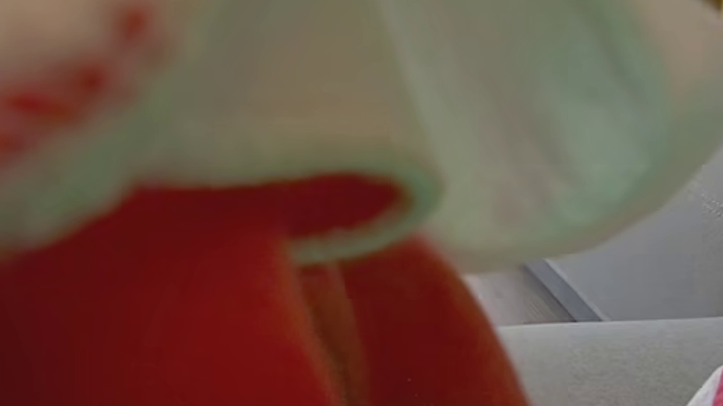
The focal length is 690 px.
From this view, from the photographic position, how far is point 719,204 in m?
0.856

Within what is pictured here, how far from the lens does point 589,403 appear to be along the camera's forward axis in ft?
1.542

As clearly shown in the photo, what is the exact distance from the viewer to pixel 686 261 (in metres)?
0.900

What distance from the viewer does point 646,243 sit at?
96.9 cm
